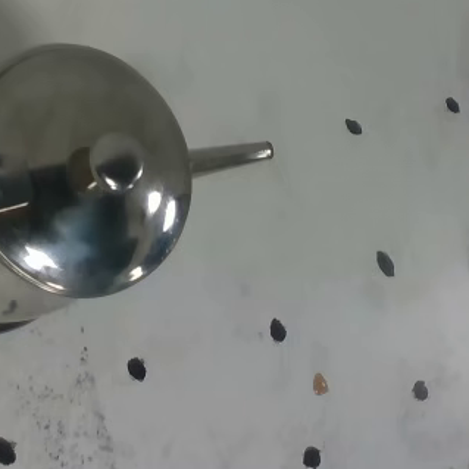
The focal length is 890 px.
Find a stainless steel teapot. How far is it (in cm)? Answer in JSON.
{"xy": [19, 187], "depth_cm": 23.2}
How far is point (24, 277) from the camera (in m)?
0.237
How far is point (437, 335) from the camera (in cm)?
49.5
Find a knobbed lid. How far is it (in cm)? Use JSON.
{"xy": [94, 133], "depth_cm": 24.8}
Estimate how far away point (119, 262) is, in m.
0.253
